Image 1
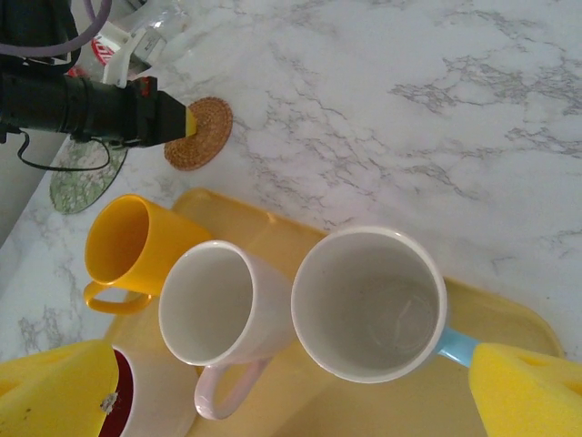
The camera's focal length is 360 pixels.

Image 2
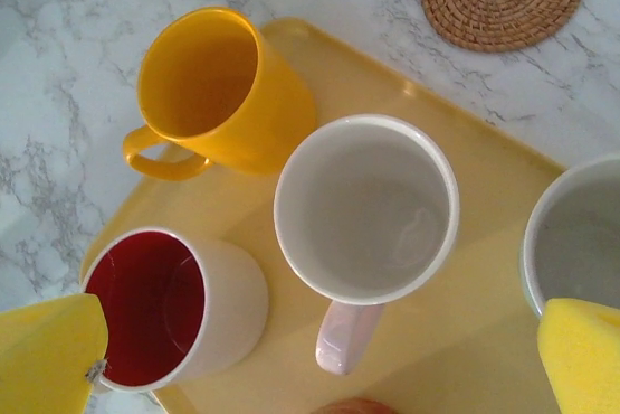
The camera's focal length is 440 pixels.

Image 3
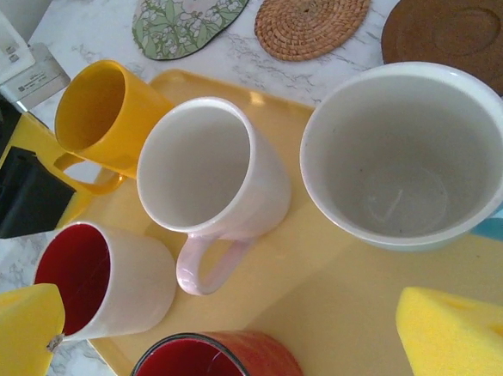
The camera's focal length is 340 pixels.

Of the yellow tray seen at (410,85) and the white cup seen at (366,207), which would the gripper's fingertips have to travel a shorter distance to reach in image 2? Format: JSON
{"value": "white cup"}
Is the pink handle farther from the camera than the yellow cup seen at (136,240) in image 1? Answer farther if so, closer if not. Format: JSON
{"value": "closer"}
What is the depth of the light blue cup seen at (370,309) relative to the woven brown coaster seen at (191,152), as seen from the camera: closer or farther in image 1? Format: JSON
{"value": "closer"}
